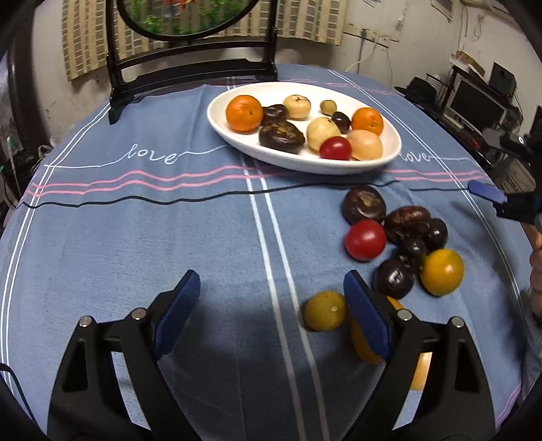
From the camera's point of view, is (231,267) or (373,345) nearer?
(373,345)

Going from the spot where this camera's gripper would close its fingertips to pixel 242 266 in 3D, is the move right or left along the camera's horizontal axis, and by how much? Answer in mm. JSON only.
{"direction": "left", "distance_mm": 19}

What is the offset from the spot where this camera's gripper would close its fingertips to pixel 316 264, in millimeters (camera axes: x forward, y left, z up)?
(16, -33, -1)

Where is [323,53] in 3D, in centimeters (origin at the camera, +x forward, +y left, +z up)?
(84.9, -28.6, 87.5)

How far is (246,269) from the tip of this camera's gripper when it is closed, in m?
0.019

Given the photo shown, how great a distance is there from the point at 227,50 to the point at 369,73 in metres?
0.832

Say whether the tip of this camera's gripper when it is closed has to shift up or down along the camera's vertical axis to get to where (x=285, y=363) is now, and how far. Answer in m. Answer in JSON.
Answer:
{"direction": "down", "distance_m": 0.051}

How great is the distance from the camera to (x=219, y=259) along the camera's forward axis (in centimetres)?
14.2

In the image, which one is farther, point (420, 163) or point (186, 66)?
point (186, 66)

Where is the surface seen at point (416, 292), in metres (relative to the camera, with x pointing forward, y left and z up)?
(0.127, -0.115, -0.061)

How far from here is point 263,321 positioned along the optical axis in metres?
0.116

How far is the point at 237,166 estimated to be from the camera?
0.203m

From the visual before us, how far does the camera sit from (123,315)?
10.2cm

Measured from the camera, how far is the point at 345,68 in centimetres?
92.3

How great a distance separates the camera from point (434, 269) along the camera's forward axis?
0.117 m

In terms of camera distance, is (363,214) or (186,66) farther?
(186,66)

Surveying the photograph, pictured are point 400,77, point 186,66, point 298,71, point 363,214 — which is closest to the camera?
point 363,214

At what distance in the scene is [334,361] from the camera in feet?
0.322

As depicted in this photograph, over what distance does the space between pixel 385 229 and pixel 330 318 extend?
0.091m

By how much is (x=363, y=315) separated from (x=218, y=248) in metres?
0.107

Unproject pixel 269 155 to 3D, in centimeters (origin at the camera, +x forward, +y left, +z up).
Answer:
(16.9, 0.1, 5.0)

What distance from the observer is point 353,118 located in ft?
0.773

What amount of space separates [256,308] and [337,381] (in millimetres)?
70

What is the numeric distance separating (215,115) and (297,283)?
0.211 metres

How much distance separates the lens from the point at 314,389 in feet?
0.280

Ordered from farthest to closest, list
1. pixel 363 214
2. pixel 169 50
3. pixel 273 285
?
pixel 169 50
pixel 363 214
pixel 273 285

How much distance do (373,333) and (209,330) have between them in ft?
0.300
